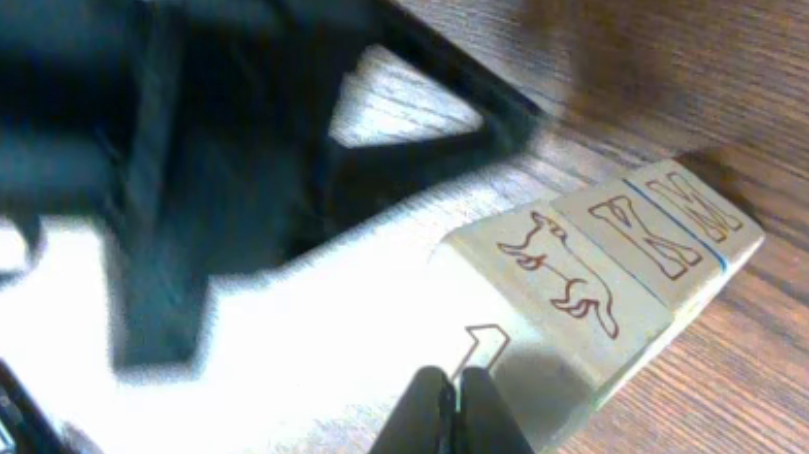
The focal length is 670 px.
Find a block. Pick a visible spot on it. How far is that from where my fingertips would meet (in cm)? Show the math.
Where the fingertips would meet: at (448, 400), depth ≈ 9.5 cm
Block: at (665, 180), depth ≈ 15.0 cm
Ahead = object depth - fingertip depth = 15.0 - 9.5 = 5.5 cm
Right of the fingertips ≈ 4.9 cm
Down from the fingertips ≈ -2.9 cm
Distance = √(ahead² + right² + down²) = √(5.5² + 4.9² + (-2.9)²) = 7.9 cm
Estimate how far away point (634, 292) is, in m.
0.106
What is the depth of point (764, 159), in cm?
15.5
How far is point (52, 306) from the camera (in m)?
0.416
